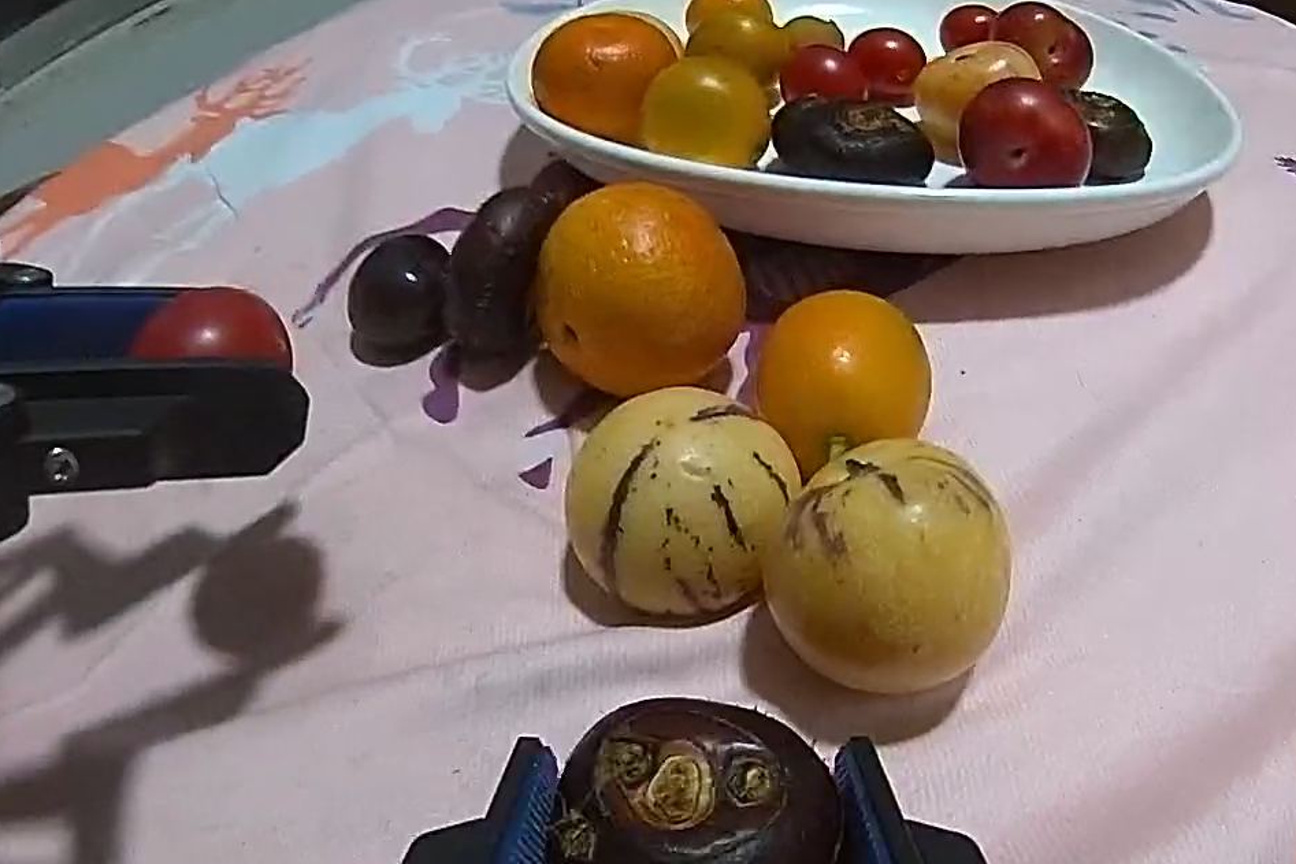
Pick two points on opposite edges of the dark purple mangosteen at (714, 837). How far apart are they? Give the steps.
Actual size ≈ 3.7 cm
Opposite edges: (558, 813), (834, 857)
Size in pixels = √((834 − 558)² + (857 − 813)²) = 279 px
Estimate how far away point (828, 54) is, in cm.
24.3
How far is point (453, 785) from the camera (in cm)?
13.0
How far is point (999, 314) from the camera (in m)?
0.199
